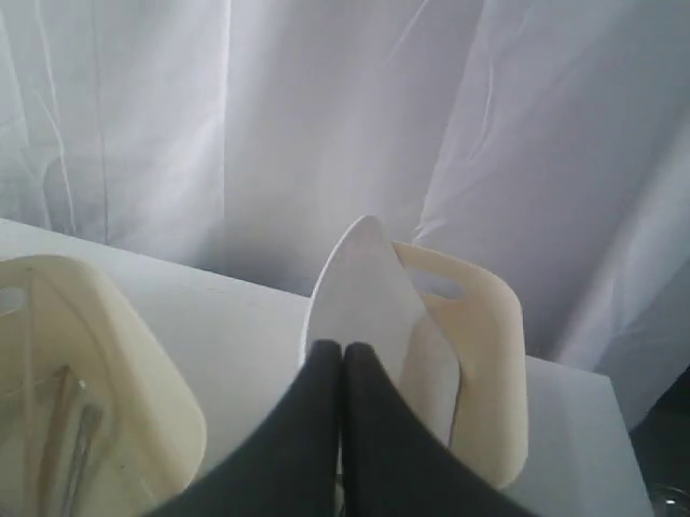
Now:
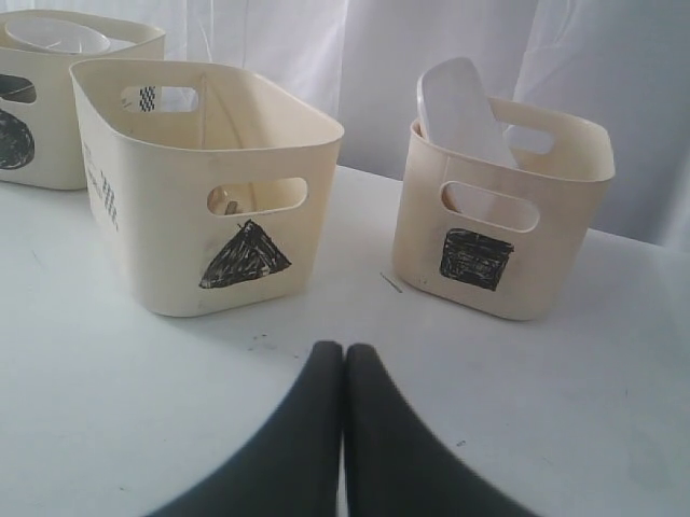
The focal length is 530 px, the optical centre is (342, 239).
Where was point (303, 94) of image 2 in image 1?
[181, 187]
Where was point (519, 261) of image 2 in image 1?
out of view
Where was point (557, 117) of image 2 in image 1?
[469, 272]
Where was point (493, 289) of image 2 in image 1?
out of view
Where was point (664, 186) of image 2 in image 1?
[575, 292]
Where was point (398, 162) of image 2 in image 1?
[295, 261]
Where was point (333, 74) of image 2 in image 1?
[216, 170]
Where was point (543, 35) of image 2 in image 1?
[454, 152]
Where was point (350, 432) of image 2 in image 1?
on the gripper
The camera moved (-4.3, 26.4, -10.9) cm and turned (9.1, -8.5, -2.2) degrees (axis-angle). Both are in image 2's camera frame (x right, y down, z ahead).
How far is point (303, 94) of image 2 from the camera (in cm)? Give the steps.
Same point in image 1: (181, 187)
Lens distortion: small
Without the rotation = (181, 187) rotated by (-9.1, 8.5, 2.2) degrees = (265, 267)
Disparity in y = 267 - 94 = 173 px
Pixels from centre = 267 - 239 = 28 px
Depth = (focal length * move down - pixels from centre * move ahead) / disparity = (530 * 26.4 - 28 * (-10.9)) / 173 = (13992 - (-305.2)) / 173 = 14297.2 / 173 = 82.6 cm
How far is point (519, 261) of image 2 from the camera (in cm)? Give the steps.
Same point in image 1: out of view, so can't triangulate
Estimated depth ≈ 46.2 cm
